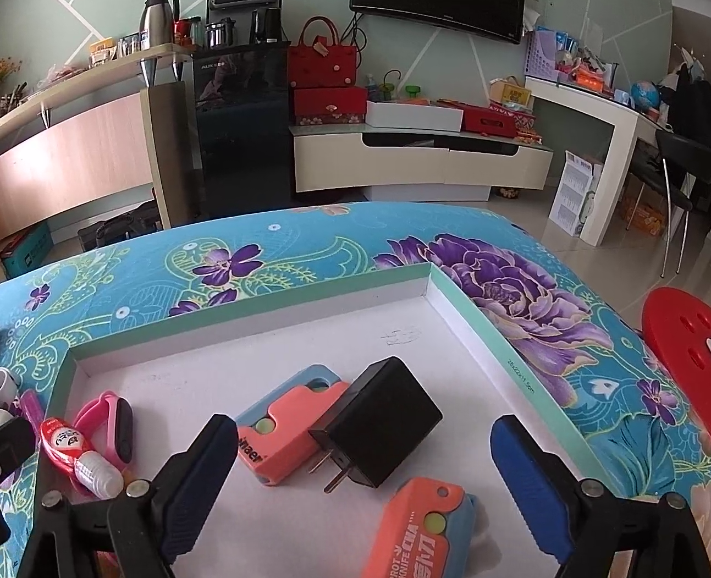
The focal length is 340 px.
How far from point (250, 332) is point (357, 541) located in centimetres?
15.7

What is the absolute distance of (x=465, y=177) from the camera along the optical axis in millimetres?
1439

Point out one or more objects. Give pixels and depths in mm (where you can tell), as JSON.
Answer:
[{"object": "red tube", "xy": [64, 443]}, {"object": "pink watch", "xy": [111, 427], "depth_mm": 144}, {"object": "red round stool", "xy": [710, 388]}, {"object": "black plug adapter", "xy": [380, 427], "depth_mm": 142}]

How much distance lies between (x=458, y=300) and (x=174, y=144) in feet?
3.776

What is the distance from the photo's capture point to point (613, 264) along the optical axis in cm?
128.6

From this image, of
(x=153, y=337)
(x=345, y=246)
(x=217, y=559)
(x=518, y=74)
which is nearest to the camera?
(x=217, y=559)

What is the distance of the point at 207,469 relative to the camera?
7.9 centimetres

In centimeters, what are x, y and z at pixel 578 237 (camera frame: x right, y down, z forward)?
(112.6, -29.2, 143.7)

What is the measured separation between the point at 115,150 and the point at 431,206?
1321 mm

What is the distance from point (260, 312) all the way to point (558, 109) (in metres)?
2.236

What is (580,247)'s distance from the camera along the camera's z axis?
136.0 centimetres

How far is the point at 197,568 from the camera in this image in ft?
0.346

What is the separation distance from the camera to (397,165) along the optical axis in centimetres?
131.6

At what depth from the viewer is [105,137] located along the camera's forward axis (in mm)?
981

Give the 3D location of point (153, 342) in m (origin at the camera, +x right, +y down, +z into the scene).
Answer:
(-0.144, 0.035, 0.207)

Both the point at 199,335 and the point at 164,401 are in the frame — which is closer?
the point at 164,401

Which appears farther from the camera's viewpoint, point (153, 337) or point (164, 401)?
point (153, 337)

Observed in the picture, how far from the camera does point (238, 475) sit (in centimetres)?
15.0
